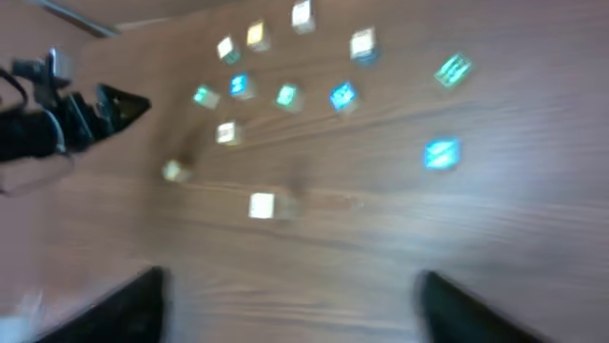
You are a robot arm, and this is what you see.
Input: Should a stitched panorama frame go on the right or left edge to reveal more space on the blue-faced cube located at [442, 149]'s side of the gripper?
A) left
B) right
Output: B
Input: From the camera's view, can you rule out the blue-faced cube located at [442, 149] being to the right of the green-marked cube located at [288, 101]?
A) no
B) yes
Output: A
